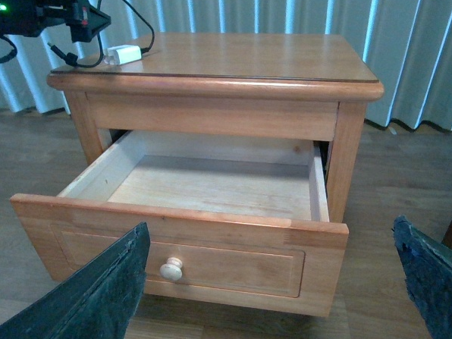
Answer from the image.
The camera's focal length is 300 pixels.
### Work out how much the end effector should move sideways and vertically to point at the drawer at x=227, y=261.
[a] left 2.5 cm, down 19.1 cm
[b] left 2.5 cm, up 19.1 cm
[c] right 2.5 cm, down 19.1 cm
[d] right 2.5 cm, up 19.1 cm
a

### Is the gripper going to be short of the drawer even after moving 40 cm in the direction it points?
[a] No
[b] Yes
a

